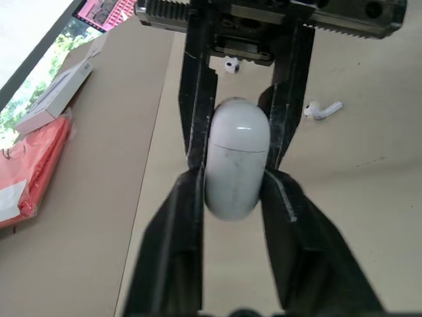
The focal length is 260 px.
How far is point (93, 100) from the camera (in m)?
0.448
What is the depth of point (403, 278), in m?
0.136
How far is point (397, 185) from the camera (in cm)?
16.2
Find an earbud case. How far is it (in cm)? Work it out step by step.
Position in the image: (236, 152)
Endpoints: (226, 221), (245, 99)
Span in the image = √((245 - 226)² + (221 - 99)²) = 123 px
Physical span ≈ 4.2 cm
Depth = focal length · physical span / span in the image = 260 · 4.2 / 123 = 8.9 cm
